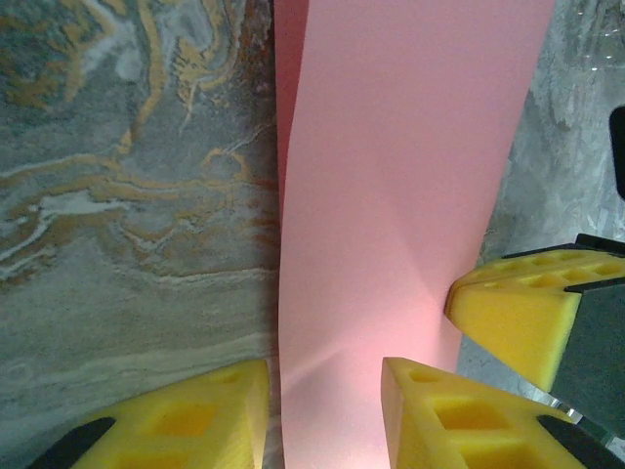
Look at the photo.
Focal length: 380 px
Q: I'm checking: point (342, 37) further than 4.9 centimeters from the camera?
1: Yes
2: No
A: 1: Yes
Q: What is the Euclidean distance between point (261, 389) and point (349, 403)?
1: 4.9 centimeters
2: 9.3 centimeters
A: 1: 4.9 centimeters
Q: Can you tell how far point (325, 101) is from the camera?
1: 13.4 centimeters
2: 7.9 centimeters
A: 2: 7.9 centimeters
Q: I want the depth gap: how far behind point (83, 426) is point (349, 403)?
1: 3.6 centimeters
2: 6.0 centimeters
3: 9.9 centimeters
4: 16.3 centimeters
A: 2: 6.0 centimeters
Q: Can you tell how far point (184, 382) is from the camera?
1: 4.1 centimeters
2: 7.6 centimeters
A: 2: 7.6 centimeters
Q: How far from the camera would you say point (261, 389) is?
1: 2.3 centimeters
2: 1.2 centimeters
3: 4.4 centimeters
4: 8.3 centimeters
A: 4: 8.3 centimeters
Q: What's the depth to point (352, 266)?
1: 29.4 centimeters
2: 6.0 centimeters
3: 17.3 centimeters
4: 10.2 centimeters
A: 4: 10.2 centimeters
